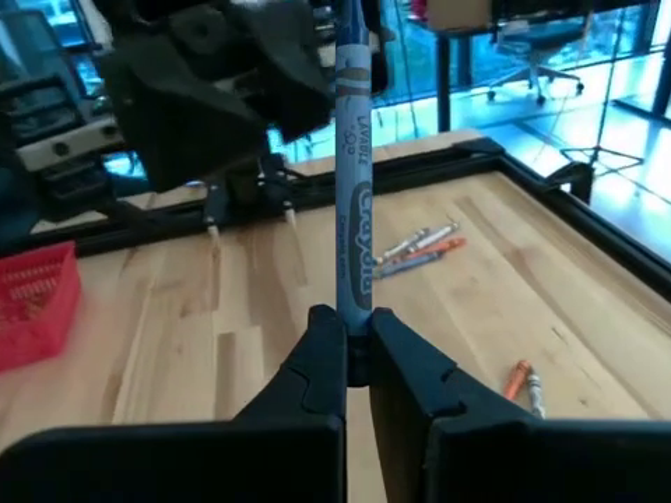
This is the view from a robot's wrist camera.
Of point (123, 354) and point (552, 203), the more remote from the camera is point (552, 203).
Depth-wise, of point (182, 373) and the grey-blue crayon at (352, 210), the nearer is the grey-blue crayon at (352, 210).
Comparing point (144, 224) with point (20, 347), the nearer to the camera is point (20, 347).
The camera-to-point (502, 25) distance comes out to 205.2 cm.
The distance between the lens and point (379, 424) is 8.6 cm.
